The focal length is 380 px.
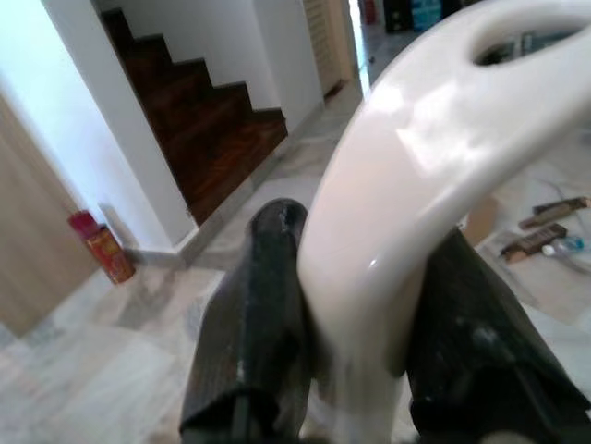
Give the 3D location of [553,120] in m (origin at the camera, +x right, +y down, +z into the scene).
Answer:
(0.042, -0.015, 0.060)

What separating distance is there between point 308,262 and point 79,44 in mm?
1188

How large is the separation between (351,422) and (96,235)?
1.431 meters

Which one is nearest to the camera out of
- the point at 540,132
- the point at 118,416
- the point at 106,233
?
the point at 540,132

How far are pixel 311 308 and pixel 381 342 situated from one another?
13 millimetres

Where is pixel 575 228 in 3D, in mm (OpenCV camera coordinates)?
(816, 32, 1084)

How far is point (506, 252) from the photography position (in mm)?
1060

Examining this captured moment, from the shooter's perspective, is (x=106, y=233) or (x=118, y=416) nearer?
(x=118, y=416)

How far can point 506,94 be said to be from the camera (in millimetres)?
63

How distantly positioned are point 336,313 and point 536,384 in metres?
0.042

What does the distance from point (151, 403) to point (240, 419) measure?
105.3 cm

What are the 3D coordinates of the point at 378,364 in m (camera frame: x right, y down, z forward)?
(0.015, 0.026, 0.067)

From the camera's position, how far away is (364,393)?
7.2 cm

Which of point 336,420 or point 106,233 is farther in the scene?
point 106,233

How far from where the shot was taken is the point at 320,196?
62mm

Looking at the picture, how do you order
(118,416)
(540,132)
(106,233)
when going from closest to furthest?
(540,132), (118,416), (106,233)

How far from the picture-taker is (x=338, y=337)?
6.3 cm

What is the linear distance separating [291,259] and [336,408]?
1.34 inches

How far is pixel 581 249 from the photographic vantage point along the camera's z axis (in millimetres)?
998

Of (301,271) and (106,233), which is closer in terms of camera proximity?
(301,271)

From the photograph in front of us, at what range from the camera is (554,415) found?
0.221 feet

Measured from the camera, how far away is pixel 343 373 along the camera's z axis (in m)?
0.068

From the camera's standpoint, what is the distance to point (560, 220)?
1.121m
